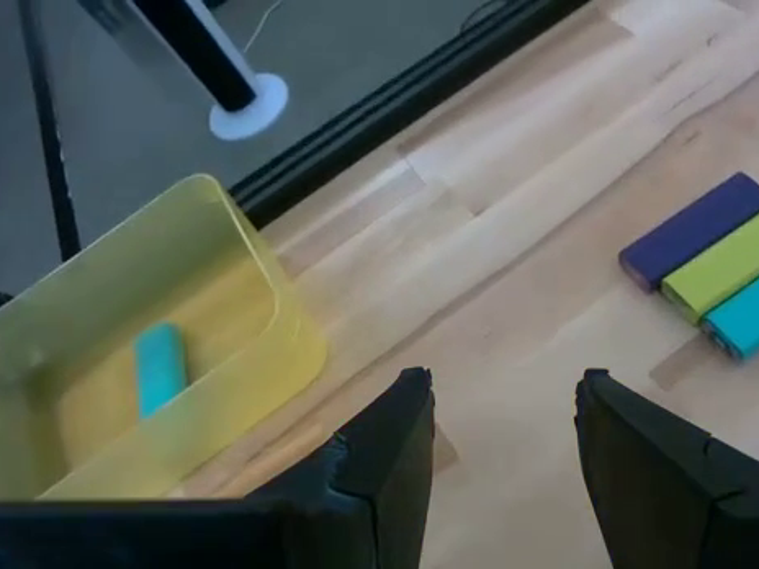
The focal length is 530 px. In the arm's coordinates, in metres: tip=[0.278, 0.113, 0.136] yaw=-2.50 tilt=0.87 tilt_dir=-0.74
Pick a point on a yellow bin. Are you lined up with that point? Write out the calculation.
Yellow bin: at (40, 434)
Spot straight below the gripper: (556, 498)
Offset right in the picture ~ -0.303 m
Offset up in the picture ~ 0.045 m
Picture right, in the arm's axes = (cos(yaw), sin(yaw)) = (cos(-2.50), sin(-2.50)) = (-0.801, -0.598)
Picture up, in the arm's axes = (-sin(yaw), cos(yaw)) = (0.598, -0.801)
Move = offset right * picture right + offset up * picture up = -0.303 * (-0.801, -0.598) + 0.045 * (0.598, -0.801) = (0.270, 0.145) m
New position = tip + move = (0.278, 0.113) + (0.270, 0.145) = (0.548, 0.258) m
Distance to move = sqrt(0.270**2 + 0.145**2) = 0.306 m
Lined up (within 0.02 m)? 0.306 >= 0.02, so no
